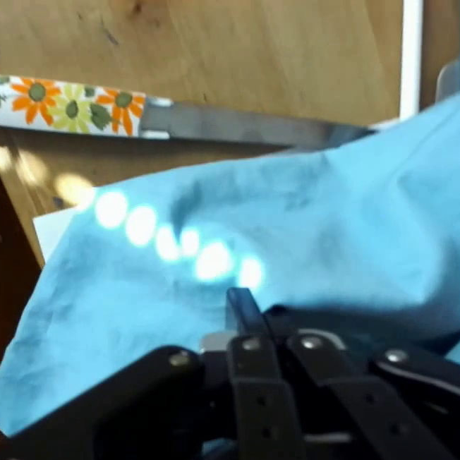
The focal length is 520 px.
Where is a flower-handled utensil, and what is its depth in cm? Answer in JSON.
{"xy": [10, 101], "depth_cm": 22.2}
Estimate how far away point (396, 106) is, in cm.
25.7
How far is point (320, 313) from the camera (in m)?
0.16
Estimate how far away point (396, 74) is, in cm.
25.5
